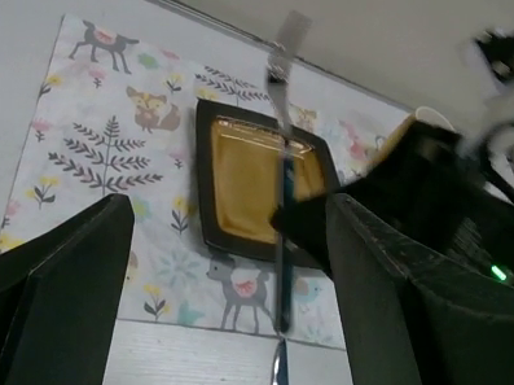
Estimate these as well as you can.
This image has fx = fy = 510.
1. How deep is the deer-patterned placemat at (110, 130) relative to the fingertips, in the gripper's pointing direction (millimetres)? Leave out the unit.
268
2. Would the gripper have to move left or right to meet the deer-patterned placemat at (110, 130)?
left
